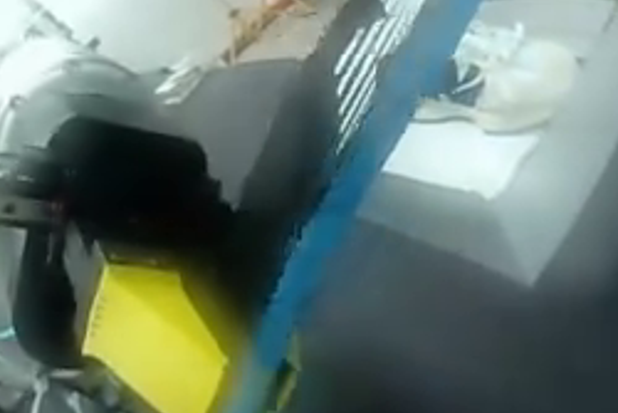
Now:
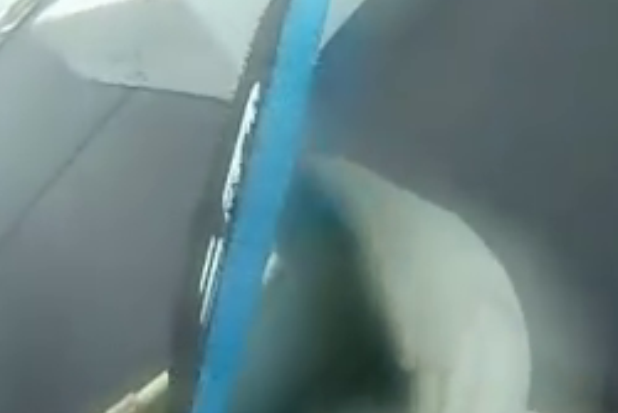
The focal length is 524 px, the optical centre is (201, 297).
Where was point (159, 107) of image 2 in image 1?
[418, 259]
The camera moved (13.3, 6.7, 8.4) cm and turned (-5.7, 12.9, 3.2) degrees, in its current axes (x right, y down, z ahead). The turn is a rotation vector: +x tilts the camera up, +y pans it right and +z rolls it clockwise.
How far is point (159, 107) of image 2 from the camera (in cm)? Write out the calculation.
Same point in image 1: (418, 259)
Lens distortion: too large to triangulate
Estimated depth ≈ 43.0 cm
